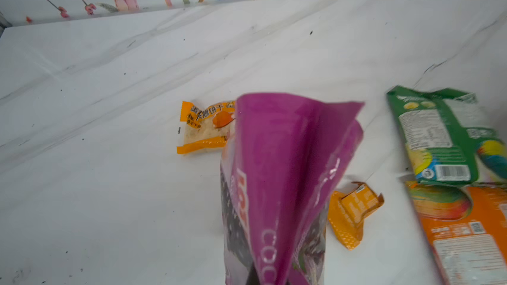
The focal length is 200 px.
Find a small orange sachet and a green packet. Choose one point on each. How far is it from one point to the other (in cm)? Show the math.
Small orange sachet: at (351, 207), depth ≈ 25.7 cm
Green packet: at (458, 154), depth ≈ 25.1 cm
Offset in the image plane ≈ 14.7 cm
Depth offset = 25.7 - 25.1 = 0.6 cm
Straight-line distance = √(offset in the image plane² + depth offset²) = √(14.7² + 0.6²) = 14.7 cm
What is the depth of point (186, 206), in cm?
27.5
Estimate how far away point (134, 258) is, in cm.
25.3
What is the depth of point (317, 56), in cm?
36.8
